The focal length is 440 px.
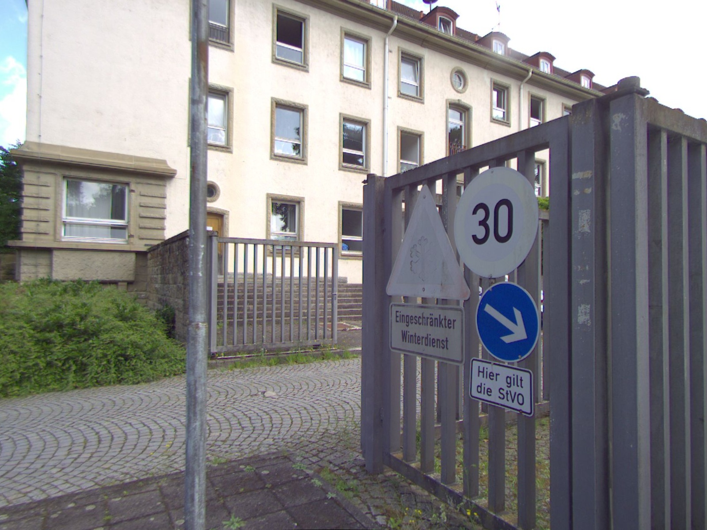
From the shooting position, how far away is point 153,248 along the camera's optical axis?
38.2 ft

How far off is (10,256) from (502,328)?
1629 centimetres

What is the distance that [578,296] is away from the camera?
201 cm

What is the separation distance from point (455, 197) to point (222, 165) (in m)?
13.9

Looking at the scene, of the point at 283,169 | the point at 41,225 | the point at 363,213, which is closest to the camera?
the point at 363,213

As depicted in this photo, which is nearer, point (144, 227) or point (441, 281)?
point (441, 281)

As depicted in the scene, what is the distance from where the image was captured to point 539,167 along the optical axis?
2171 mm

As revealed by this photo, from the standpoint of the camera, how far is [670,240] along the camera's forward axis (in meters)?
2.12

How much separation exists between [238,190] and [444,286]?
1391cm

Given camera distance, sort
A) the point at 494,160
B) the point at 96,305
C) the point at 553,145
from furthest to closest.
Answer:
the point at 96,305 → the point at 494,160 → the point at 553,145

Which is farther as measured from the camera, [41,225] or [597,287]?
[41,225]

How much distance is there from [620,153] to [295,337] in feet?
24.8

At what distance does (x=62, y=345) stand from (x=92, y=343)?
432 millimetres

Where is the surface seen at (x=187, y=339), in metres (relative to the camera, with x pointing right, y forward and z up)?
(-3.13, 8.05, -1.35)

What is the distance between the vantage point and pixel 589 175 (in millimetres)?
1986

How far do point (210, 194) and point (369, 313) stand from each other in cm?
1298

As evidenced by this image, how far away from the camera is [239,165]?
611 inches

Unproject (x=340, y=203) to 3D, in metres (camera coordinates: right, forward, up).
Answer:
(-0.57, 17.82, 2.42)

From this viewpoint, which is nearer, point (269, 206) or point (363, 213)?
point (363, 213)

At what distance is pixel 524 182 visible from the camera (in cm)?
228

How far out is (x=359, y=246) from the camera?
349cm

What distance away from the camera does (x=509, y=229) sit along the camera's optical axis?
2.30 m

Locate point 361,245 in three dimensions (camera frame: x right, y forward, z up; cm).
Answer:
(6, 354, 15)
